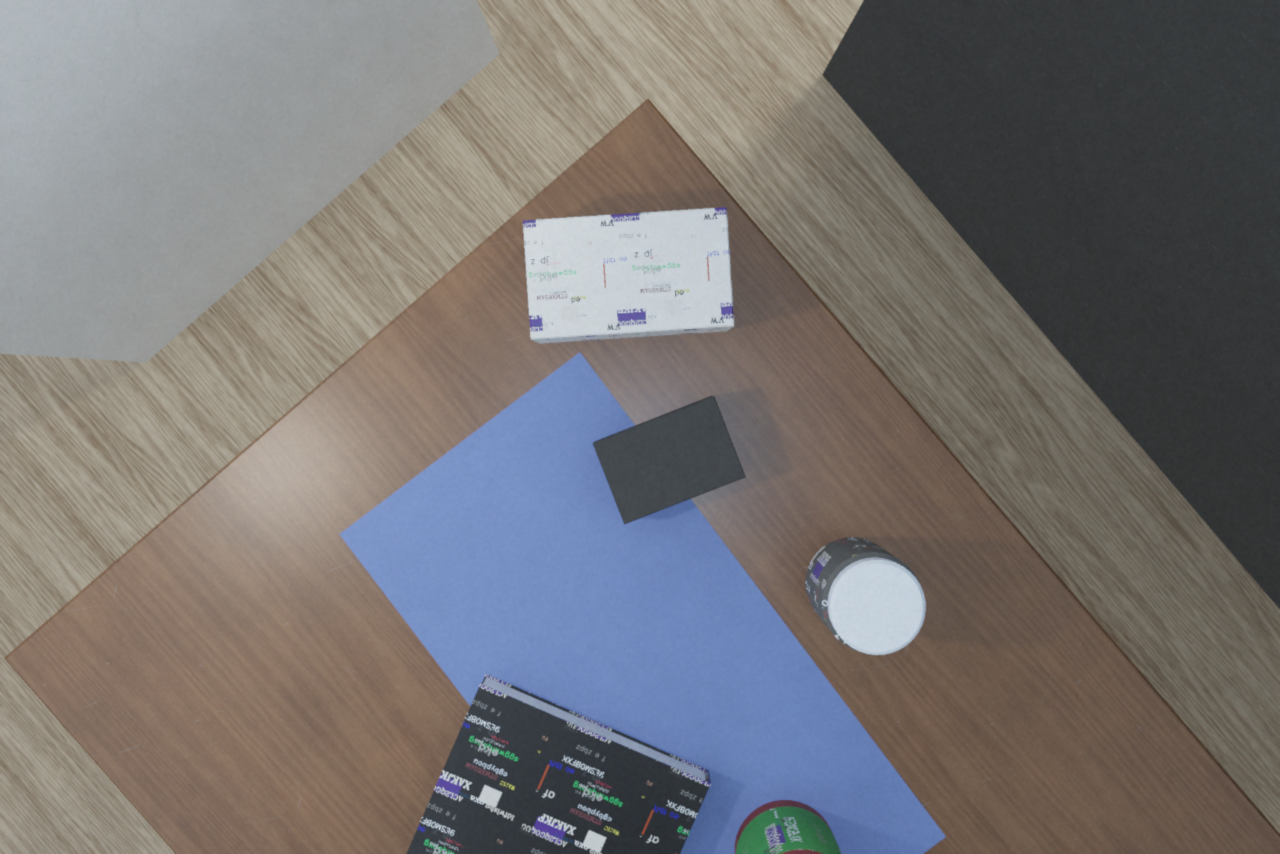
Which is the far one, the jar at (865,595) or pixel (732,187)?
pixel (732,187)

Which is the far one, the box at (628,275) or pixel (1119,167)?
pixel (1119,167)

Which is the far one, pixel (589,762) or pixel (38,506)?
pixel (38,506)

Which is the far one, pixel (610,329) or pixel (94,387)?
pixel (94,387)

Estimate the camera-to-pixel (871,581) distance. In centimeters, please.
80 centimetres

